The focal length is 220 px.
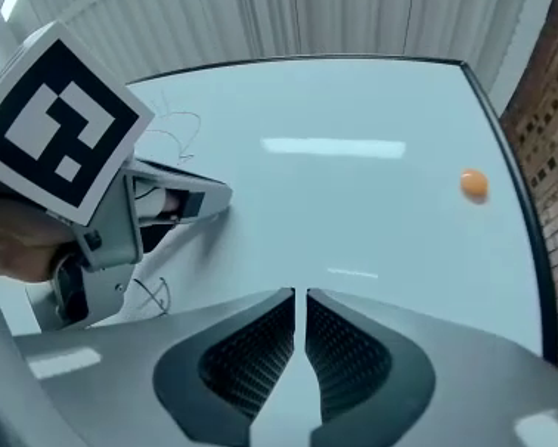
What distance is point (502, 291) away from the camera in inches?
4.96

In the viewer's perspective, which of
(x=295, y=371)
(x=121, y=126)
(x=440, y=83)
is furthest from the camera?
(x=440, y=83)

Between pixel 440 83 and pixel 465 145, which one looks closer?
pixel 465 145

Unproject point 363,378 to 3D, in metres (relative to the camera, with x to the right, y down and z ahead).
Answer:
(0.028, 0.056, 0.070)

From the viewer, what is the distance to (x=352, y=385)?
77 mm

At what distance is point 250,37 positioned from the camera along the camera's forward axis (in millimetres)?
1294

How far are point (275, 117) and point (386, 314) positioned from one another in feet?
0.901

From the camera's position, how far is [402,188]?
18.9 centimetres

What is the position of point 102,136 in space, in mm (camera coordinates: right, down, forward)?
(-78, -34, 80)

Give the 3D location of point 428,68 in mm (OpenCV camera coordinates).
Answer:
(247, -250, 262)

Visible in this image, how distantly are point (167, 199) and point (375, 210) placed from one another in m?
0.165

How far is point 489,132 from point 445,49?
57.11 inches

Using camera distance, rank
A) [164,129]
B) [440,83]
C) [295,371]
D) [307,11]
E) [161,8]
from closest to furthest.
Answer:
[295,371]
[440,83]
[164,129]
[307,11]
[161,8]

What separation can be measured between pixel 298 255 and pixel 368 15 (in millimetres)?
1561

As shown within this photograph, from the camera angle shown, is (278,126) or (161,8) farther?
(161,8)

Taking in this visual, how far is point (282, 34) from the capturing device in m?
1.218

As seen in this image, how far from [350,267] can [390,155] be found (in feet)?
0.417

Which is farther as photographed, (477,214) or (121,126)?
(477,214)

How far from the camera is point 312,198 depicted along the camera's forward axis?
0.209 meters

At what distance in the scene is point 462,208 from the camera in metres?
0.163

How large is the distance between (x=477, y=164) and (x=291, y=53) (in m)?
1.657

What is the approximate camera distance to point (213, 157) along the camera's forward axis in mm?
273

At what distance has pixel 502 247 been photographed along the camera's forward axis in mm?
138
